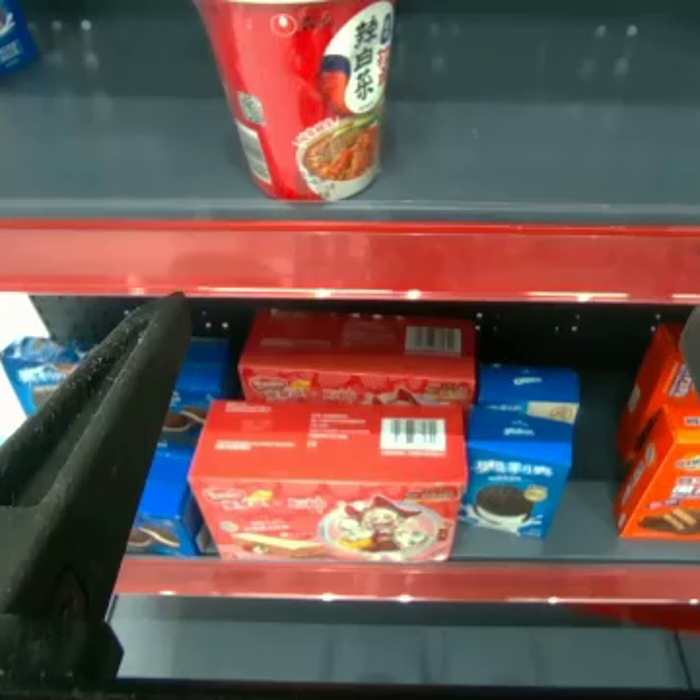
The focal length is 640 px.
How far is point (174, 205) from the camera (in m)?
0.330
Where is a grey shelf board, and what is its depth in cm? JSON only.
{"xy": [615, 109], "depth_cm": 40.7}
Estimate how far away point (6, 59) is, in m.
0.420
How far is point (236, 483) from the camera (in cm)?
51.7
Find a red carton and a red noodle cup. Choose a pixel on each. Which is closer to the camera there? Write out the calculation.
Red carton: pixel (327, 483), depth ≈ 51.7 cm
Red noodle cup: pixel (300, 49), depth ≈ 27.7 cm
Compare the depths: 27.7 < 51.7
Closer to the camera: red noodle cup
